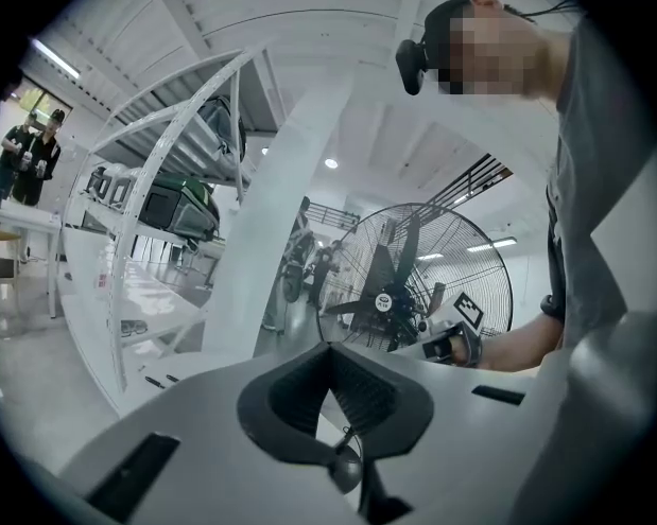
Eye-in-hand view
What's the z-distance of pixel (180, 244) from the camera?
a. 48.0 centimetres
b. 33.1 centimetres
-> a
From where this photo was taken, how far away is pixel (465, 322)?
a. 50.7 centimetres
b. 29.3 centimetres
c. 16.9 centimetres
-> c
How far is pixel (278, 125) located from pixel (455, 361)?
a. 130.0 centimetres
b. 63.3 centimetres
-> a
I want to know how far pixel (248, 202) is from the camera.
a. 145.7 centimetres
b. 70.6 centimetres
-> b
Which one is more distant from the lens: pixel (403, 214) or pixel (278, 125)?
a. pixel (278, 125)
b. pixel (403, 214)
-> a
